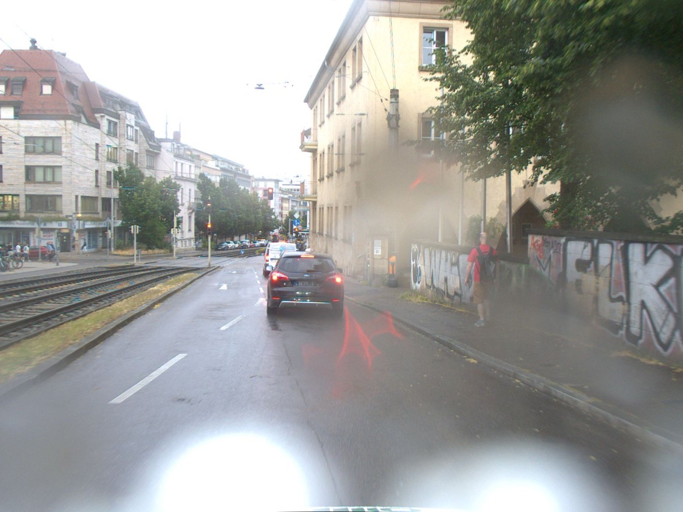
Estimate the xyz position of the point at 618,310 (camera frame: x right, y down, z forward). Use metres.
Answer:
(4.09, 0.77, 10.24)

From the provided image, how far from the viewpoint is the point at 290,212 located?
59.2 metres

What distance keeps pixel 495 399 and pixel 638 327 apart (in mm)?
3060

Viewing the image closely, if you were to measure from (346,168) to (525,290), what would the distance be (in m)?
24.7

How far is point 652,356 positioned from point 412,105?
2300 centimetres

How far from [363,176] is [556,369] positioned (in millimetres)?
23226

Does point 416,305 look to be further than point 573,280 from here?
Yes

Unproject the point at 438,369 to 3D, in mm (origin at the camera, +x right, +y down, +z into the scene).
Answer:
(1397, 1557, 9982)

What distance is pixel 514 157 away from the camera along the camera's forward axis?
50.0ft

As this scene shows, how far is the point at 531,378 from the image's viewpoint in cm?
868

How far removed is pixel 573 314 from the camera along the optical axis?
11558 millimetres

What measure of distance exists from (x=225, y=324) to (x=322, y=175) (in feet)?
117

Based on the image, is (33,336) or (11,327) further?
(11,327)

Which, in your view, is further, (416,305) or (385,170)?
(385,170)

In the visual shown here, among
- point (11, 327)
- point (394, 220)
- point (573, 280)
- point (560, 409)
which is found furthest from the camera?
point (394, 220)

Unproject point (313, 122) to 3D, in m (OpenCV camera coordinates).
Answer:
(-2.40, -10.74, 57.89)

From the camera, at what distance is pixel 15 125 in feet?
255

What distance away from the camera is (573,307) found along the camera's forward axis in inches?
456

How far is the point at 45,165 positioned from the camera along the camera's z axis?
78.0 m

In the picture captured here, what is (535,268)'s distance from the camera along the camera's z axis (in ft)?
42.9

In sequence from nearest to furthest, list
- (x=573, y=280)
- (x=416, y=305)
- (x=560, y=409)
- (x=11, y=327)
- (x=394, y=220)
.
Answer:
1. (x=560, y=409)
2. (x=573, y=280)
3. (x=11, y=327)
4. (x=416, y=305)
5. (x=394, y=220)

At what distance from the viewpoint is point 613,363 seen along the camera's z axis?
377 inches

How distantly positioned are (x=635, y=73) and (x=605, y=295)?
329 cm
